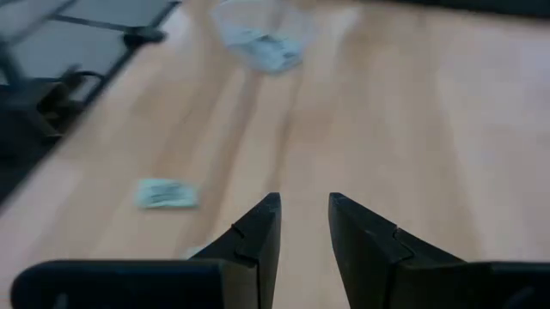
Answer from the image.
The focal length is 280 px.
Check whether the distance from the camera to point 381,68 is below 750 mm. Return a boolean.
True
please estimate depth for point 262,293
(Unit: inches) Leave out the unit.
2.5
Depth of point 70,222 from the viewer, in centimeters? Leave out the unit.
24.0
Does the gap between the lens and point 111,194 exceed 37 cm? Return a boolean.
False
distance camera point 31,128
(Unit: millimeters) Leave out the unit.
270
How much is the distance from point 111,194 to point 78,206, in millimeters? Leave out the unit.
28
